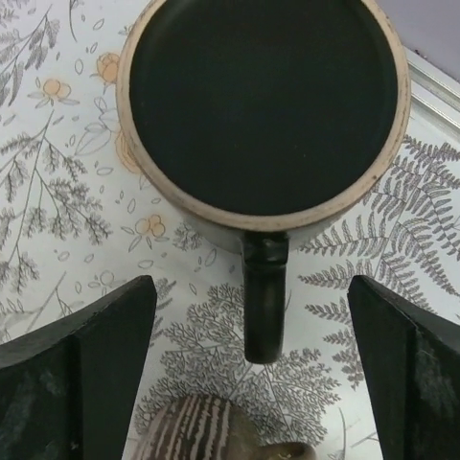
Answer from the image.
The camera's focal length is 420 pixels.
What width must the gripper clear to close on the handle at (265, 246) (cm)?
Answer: 1.6 cm
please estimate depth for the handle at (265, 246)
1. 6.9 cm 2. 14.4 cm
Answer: 2
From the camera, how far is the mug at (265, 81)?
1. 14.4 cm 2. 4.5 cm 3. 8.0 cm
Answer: 1
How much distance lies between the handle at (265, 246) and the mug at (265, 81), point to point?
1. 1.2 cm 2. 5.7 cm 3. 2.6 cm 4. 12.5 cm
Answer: 2
